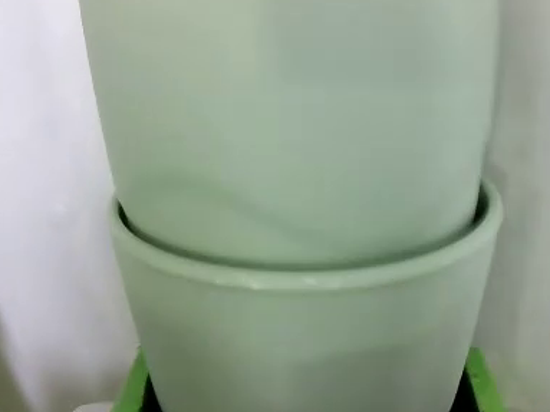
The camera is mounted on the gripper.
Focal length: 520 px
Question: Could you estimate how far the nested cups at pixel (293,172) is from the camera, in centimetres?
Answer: Around 7.2 cm.

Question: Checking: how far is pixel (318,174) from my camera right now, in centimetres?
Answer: Around 7.2 cm.

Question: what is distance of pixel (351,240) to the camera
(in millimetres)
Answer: Around 75 mm.

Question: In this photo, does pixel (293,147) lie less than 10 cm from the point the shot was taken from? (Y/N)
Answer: Y.

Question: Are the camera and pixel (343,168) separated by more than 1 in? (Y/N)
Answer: Y.

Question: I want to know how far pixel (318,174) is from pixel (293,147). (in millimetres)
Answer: Around 5 mm.

